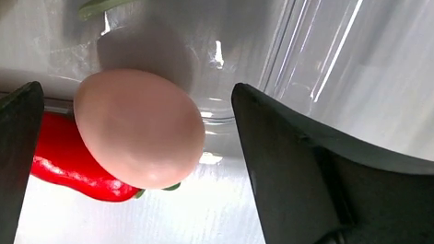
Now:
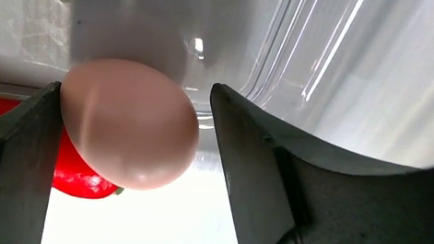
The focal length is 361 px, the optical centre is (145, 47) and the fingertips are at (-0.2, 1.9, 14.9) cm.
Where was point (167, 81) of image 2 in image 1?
[173, 87]
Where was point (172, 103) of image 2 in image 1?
[177, 108]
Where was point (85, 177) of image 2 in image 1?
[106, 181]
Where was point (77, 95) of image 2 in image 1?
[89, 103]
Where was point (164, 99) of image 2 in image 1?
[170, 104]
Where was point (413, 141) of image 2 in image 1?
out of view
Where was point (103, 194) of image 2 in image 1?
[125, 197]
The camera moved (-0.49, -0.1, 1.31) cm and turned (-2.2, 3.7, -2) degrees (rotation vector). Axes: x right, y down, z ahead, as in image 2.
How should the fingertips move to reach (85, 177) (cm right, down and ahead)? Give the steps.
Same point in image 1: (106, 181)
Lens distortion: small
Without the rotation = (106, 181) rotated by (2.2, -3.7, 2) degrees = (78, 165)
Parallax in y = 165 − 177 = -12 px
Pixels from centre = 165 − 47 = 118 px
Depth = (focal length × move down − pixels from centre × move ahead) / parallax = (361 × (-0.1) − 118 × 1.31) / (-12) = (-36.1 − 154.58) / (-12) = -190.68 / (-12) = 15.9 cm
Right of the camera = (x − centre x) × depth / focal length = (85 − 145) × 15.9 / 361 = -2.6 cm
Down from the camera = (y − centre y) × depth / focal length = (177 − 47) × 15.9 / 361 = 5.7 cm
Offset = (right, down, depth) − fingertips = (-2.6, 5.7, 15.9) − (-0.2, 1.9, 14.9) = (-2.4, 3.8, 1.0) cm
Between the fingers? no
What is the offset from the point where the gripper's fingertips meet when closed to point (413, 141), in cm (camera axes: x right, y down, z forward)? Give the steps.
Same point in image 1: out of view, so can't triangulate
Depth by eye ≈ 18.2 cm
Right of the camera ≈ 13.7 cm
Down from the camera ≈ 4.8 cm
Offset = (right, down, depth) − fingertips = (13.7, 4.8, 18.2) − (-0.2, 1.9, 14.9) = (13.9, 2.9, 3.3) cm
Between the fingers? no
